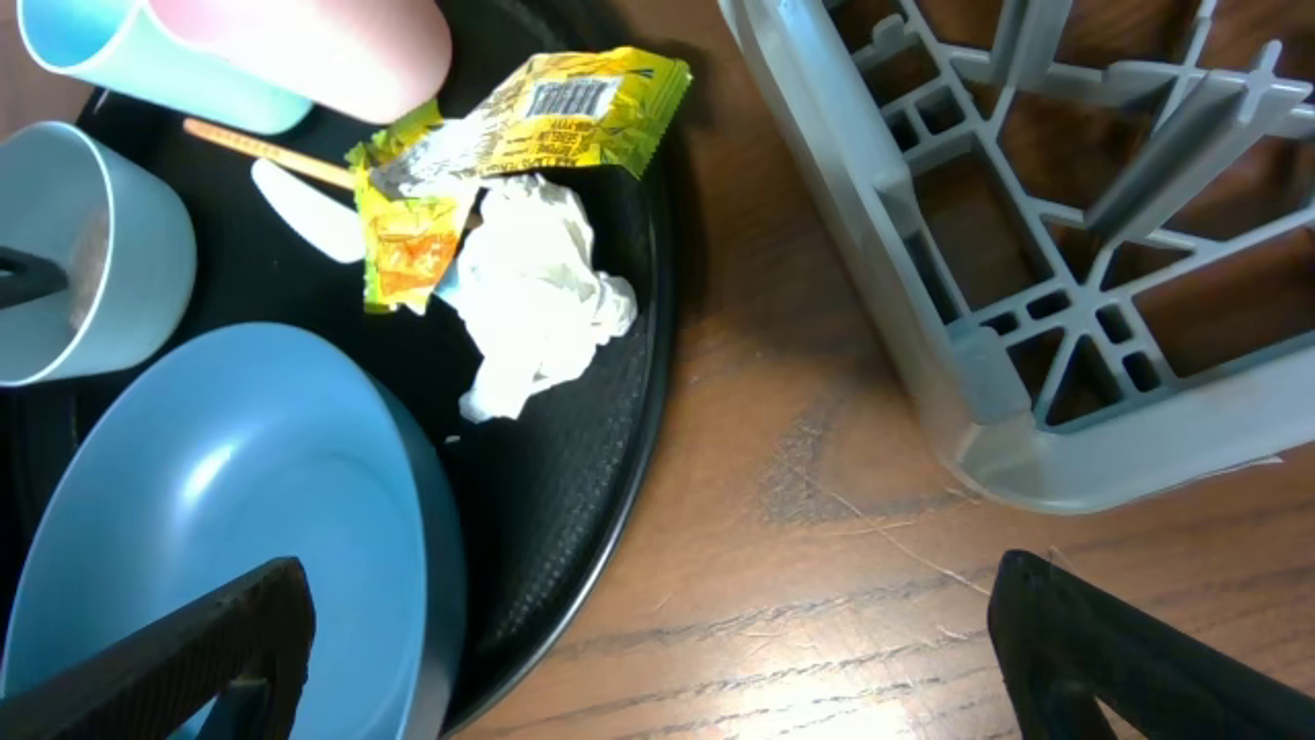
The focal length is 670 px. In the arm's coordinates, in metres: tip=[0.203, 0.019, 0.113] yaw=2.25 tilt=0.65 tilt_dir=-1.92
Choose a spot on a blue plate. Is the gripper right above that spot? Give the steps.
Blue plate: pixel (253, 461)
Spot straight below the gripper: (796, 521)
Gap right in the picture ≈ -0.223 m
Gap up in the picture ≈ 0.015 m
Picture right, in the arm's axes = (cos(yaw), sin(yaw)) = (cos(2.25), sin(2.25)) = (-0.628, 0.778)
Picture up, in the arm's axes = (-sin(yaw), cos(yaw)) = (-0.778, -0.628)
Move = gap right * picture right + gap up * picture up = -0.223 * (-0.628, 0.778) + 0.015 * (-0.778, -0.628) = (0.128, -0.183) m
Goal = tip + move = (0.203, 0.019) + (0.128, -0.183) = (0.331, -0.164) m
Length of the move = sqrt(0.128^2 + (-0.183)^2) = 0.223 m
Lined up (within 0.02 m)? 0.223 >= 0.02, so no
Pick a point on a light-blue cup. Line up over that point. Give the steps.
Light-blue cup: pixel (111, 62)
Spot straight below the gripper: (796, 521)
Gap right in the picture ≈ -0.215 m
Gap up in the picture ≈ 0.152 m
Picture right, in the arm's axes = (cos(yaw), sin(yaw)) = (cos(2.25), sin(2.25)) = (-0.628, 0.778)
Picture up, in the arm's axes = (-sin(yaw), cos(yaw)) = (-0.778, -0.628)
Move = gap right * picture right + gap up * picture up = -0.215 * (-0.628, 0.778) + 0.152 * (-0.778, -0.628) = (0.017, -0.263) m
Goal = tip + move = (0.203, 0.019) + (0.017, -0.263) = (0.220, -0.244) m
Length of the move = sqrt(0.017^2 + (-0.263)^2) = 0.264 m
Lined up before the move (within 0.02 m)? 0.264 >= 0.02, so no
